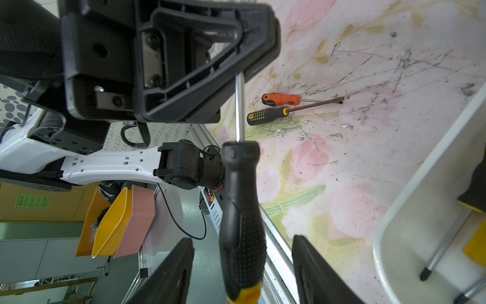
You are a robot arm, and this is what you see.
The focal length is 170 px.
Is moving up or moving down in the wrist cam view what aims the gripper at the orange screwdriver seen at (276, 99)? up
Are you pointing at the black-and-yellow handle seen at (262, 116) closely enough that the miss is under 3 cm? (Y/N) N
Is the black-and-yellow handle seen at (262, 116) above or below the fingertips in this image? above
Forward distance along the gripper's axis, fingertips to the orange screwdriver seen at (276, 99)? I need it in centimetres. 28.2 cm
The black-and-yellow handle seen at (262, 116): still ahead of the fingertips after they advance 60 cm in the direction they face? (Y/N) N
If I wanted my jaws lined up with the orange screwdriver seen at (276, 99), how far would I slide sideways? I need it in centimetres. right: 6.8 cm
